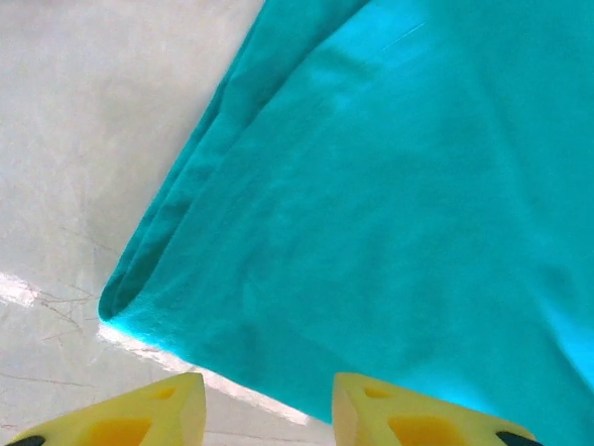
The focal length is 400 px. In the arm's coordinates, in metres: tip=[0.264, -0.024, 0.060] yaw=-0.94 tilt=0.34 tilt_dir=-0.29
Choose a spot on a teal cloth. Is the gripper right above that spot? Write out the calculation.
Teal cloth: at (373, 207)
Going straight down, the gripper lands at: (233, 320)
Gap right in the picture: about 0.050 m
Gap up in the picture: about 0.035 m
Picture right, in the arm's axes = (cos(yaw), sin(yaw)) = (cos(-0.94), sin(-0.94)) = (0.590, -0.808)
Picture up, in the arm's axes = (-sin(yaw), cos(yaw)) = (0.808, 0.590)
Move = gap right * picture right + gap up * picture up = 0.050 * (0.590, -0.808) + 0.035 * (0.808, 0.590) = (0.058, -0.020) m
New position = tip + move = (0.264, -0.024) + (0.058, -0.020) = (0.322, -0.044) m
Distance to move = sqrt(0.058^2 + (-0.020)^2) = 0.061 m
Lined up (within 0.02 m)? 0.061 >= 0.02, so no
